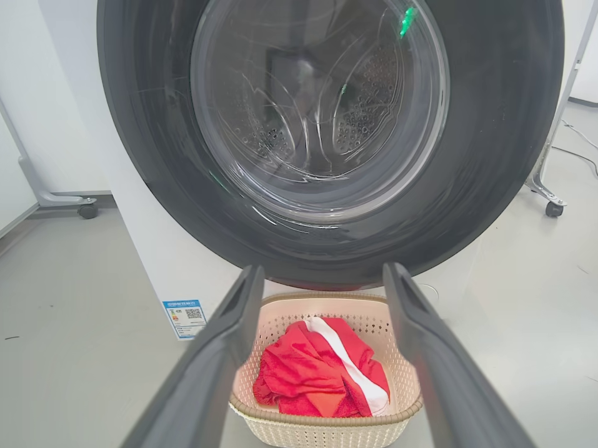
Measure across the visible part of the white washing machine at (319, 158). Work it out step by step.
Actual size: about 53.6 cm
Edge pixels: (98, 158), (536, 158)
Size in pixels = 536 - 98 = 438 px
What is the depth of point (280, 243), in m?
0.451
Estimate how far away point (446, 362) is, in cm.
6.7
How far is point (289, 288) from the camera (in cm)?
55.5
